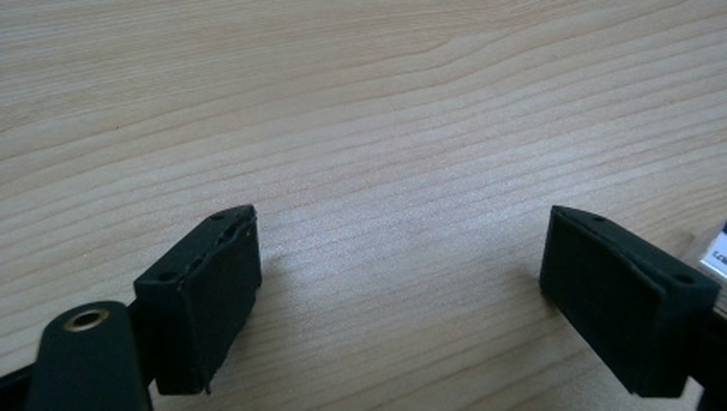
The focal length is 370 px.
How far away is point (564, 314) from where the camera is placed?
0.087 m

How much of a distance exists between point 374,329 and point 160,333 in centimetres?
5.1

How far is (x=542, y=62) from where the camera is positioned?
14.3 cm

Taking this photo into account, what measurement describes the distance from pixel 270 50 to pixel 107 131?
6.6 cm

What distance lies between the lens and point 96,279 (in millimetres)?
103

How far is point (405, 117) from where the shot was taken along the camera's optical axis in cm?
13.0

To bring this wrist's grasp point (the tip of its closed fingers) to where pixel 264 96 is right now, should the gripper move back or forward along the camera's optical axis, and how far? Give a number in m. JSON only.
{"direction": "forward", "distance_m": 0.022}

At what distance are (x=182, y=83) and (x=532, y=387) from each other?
0.150 m

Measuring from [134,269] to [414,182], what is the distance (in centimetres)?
8.5

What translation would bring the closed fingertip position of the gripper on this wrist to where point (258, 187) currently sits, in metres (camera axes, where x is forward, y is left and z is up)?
(0.003, 0.043, 0.013)

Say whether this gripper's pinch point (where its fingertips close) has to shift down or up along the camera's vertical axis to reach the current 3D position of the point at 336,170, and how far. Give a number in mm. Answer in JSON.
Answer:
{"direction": "up", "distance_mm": 19}

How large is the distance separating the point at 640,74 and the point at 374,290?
0.131 metres

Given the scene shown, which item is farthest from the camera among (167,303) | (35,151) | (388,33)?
(388,33)

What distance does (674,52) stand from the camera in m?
0.146

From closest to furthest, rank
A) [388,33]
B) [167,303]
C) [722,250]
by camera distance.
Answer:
[167,303] → [722,250] → [388,33]

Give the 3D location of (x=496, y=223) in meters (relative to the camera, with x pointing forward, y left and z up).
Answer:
(0.110, -0.039, -0.005)

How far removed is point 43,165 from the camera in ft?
0.398

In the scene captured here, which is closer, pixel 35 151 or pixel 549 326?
pixel 549 326

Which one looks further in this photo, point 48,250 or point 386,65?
point 386,65

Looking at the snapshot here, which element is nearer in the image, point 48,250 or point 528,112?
point 48,250

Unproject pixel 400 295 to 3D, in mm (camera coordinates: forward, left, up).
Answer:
(100, -10, -24)

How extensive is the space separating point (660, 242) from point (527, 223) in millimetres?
38

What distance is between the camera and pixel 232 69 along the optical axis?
14.3cm

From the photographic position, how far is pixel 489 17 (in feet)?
0.515

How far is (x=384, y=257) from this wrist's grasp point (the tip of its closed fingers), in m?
0.011

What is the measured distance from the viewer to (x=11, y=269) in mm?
104

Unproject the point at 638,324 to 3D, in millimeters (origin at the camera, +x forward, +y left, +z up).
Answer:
(61, -46, -20)
